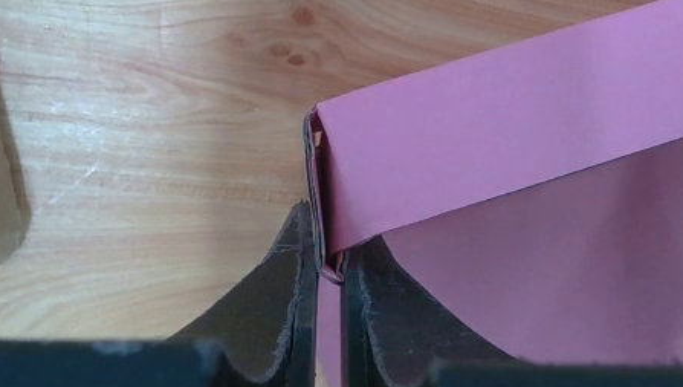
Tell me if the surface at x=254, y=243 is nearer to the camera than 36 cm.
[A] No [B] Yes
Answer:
B
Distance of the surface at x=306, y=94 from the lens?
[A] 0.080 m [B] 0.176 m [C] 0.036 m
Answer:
B
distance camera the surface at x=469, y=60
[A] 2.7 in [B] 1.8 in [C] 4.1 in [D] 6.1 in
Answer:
C
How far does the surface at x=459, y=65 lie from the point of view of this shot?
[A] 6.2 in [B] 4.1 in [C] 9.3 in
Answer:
B
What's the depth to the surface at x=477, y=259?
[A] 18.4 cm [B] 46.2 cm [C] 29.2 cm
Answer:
A
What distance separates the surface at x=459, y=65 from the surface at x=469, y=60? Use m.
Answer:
0.002 m.
